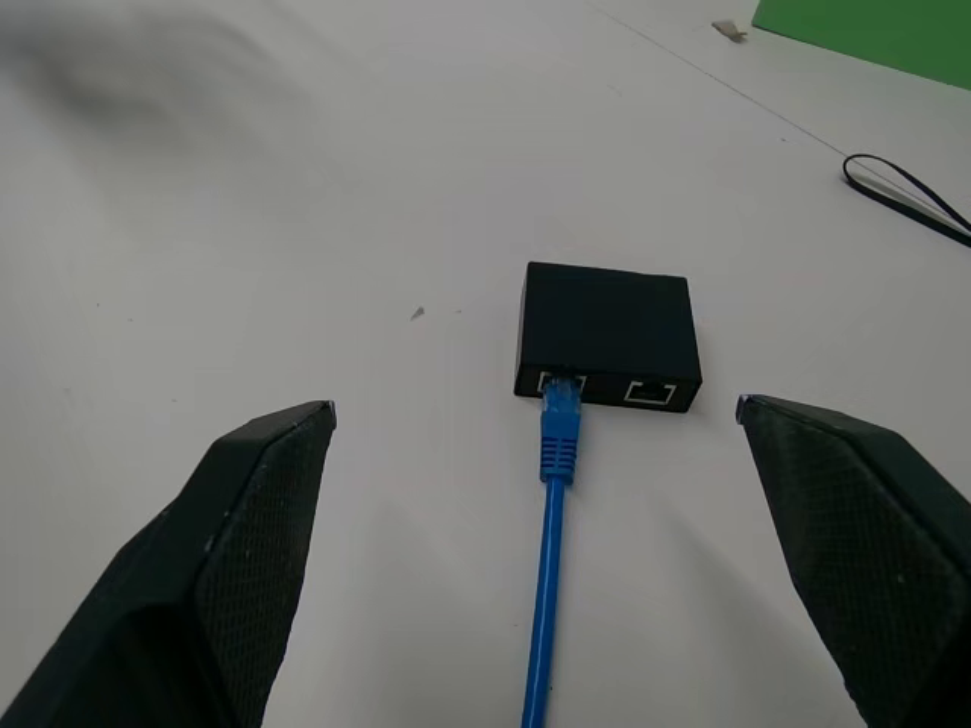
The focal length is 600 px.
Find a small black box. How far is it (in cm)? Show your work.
Pixel: (615, 329)
Edges: (520, 328), (695, 346)
Size in pixels = √((695 − 520)² + (346 − 328)²) = 176 px
True size ≈ 5.4 cm
Distance from the camera = focal length × true size / size in pixels = 600 × 5.4 / 176 = 18.4 cm
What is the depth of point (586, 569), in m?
0.15
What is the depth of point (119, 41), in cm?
32.1
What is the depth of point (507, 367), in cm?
19.8
